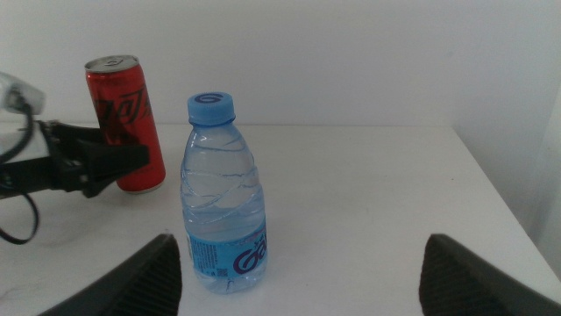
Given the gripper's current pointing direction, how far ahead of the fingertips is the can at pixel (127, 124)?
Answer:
31.3 centimeters
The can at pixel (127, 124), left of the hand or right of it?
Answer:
left
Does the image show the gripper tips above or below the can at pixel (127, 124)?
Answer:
below
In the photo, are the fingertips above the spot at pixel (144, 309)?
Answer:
yes
